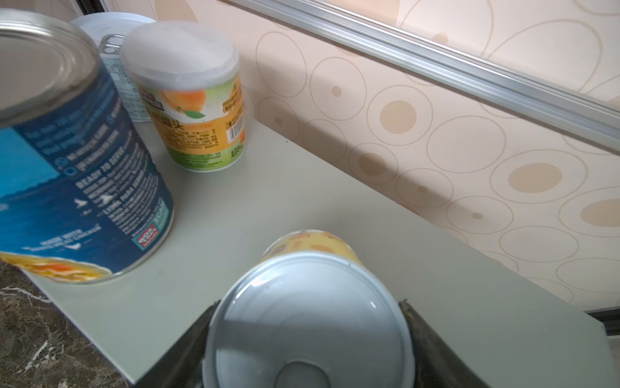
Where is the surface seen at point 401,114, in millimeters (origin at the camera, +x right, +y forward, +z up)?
(151, 357, 119)

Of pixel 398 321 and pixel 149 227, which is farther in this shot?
pixel 149 227

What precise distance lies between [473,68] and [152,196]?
1.130 ft

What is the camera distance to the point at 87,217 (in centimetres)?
10.3

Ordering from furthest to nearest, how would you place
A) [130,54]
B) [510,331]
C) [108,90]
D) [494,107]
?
[494,107]
[510,331]
[130,54]
[108,90]

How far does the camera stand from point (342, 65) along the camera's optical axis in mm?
344

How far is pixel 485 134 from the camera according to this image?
0.323 metres

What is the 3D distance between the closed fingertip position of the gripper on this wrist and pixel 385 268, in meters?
0.106

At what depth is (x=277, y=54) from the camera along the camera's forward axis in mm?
377

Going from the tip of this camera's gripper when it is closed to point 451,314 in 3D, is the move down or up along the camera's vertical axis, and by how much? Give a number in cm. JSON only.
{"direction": "down", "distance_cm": 3.8}

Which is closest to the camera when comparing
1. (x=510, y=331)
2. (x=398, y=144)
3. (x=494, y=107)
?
(x=510, y=331)

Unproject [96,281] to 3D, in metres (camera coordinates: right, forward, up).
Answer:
(-0.136, 0.137, -0.053)

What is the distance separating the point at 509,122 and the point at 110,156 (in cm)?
42.8

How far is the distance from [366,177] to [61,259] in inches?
17.89

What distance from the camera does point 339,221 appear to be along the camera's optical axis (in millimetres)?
196

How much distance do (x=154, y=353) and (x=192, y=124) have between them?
0.139m

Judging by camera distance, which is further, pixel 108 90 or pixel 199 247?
pixel 199 247

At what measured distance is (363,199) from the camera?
0.214m

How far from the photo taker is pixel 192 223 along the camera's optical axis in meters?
0.172

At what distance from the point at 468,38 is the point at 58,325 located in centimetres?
77.5

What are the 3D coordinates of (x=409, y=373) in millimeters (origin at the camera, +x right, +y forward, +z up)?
(31, 68, -53)

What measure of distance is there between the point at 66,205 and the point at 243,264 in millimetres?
99

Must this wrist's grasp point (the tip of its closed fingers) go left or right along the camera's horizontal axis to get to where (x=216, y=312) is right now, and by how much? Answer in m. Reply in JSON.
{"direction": "left", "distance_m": 0.029}

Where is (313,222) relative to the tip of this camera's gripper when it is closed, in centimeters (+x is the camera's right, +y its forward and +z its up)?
(0.4, 9.7, 2.5)

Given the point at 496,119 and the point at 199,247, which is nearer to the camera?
the point at 199,247

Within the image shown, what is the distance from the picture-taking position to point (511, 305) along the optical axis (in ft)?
0.589

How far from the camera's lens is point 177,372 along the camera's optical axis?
2.41 inches
